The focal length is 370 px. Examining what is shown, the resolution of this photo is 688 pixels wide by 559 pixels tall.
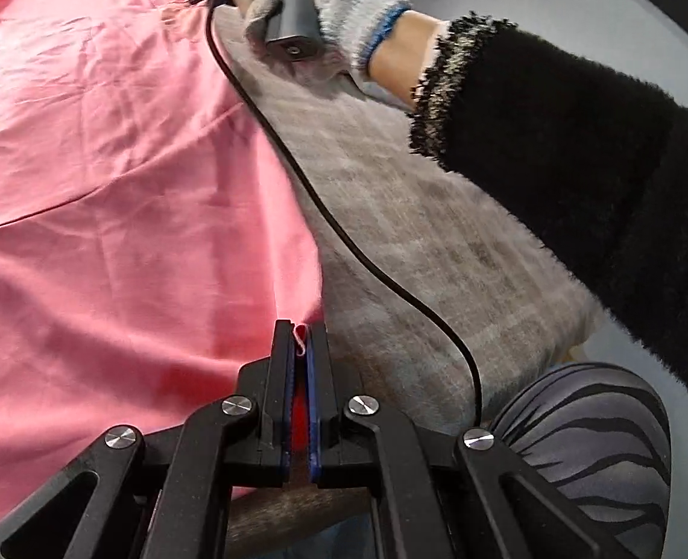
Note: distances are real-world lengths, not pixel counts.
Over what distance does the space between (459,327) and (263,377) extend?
0.17 m

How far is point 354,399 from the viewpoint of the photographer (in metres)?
0.09

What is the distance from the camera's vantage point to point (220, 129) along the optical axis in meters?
0.21

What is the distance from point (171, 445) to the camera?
2.81 inches

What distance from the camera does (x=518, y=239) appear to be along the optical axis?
374 millimetres

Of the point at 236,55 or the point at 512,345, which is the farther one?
the point at 236,55

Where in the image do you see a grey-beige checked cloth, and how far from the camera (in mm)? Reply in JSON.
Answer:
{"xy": [416, 231], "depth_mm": 271}

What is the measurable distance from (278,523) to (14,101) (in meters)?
0.28

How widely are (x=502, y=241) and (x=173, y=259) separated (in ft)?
0.99

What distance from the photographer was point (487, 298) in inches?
10.72

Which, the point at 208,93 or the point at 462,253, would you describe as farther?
the point at 462,253

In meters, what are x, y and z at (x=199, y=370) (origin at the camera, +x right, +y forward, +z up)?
(-0.053, 0.130, -0.035)

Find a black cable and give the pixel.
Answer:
(328, 217)

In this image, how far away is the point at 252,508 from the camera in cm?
11.7

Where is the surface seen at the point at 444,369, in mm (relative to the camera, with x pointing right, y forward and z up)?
(58, 206, -52)

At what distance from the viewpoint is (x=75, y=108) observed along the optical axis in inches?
6.65

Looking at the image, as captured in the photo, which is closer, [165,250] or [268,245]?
[165,250]

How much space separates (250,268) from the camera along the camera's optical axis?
0.18m

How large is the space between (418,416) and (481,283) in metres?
0.14

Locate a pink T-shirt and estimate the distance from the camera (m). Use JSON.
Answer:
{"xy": [42, 171], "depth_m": 0.138}
